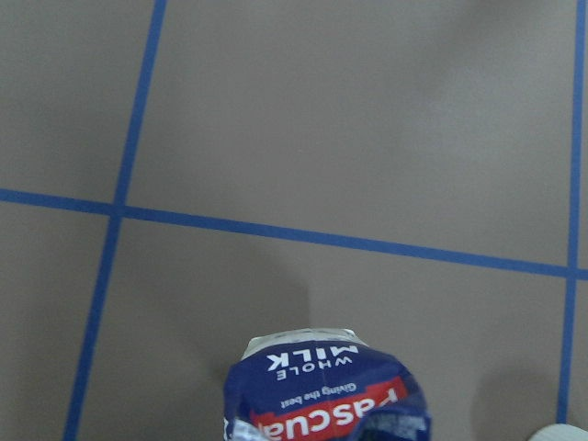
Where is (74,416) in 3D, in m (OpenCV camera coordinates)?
(-0.168, 0.148, 0.325)

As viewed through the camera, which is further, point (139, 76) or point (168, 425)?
point (139, 76)

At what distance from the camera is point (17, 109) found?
0.348 meters

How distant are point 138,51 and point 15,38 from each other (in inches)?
3.98

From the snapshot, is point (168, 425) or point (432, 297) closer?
point (168, 425)

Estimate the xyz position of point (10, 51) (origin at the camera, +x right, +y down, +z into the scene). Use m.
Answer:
(-0.236, -0.142, 0.353)

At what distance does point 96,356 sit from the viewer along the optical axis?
13.07 inches

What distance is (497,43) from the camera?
39.8 centimetres

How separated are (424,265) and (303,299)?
109mm

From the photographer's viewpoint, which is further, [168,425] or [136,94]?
[136,94]

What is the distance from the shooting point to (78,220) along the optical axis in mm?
342

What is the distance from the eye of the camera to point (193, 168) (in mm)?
356

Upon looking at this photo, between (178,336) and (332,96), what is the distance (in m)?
0.240

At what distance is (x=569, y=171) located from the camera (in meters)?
0.391

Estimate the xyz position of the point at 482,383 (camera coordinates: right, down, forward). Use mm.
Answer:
(159, 136, 361)

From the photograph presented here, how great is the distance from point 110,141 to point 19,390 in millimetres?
205

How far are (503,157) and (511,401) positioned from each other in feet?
0.696

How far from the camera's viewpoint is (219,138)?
361mm

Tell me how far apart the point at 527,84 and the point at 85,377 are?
0.458 metres

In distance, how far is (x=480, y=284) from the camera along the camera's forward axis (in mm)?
370

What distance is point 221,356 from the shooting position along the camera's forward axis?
0.342 m
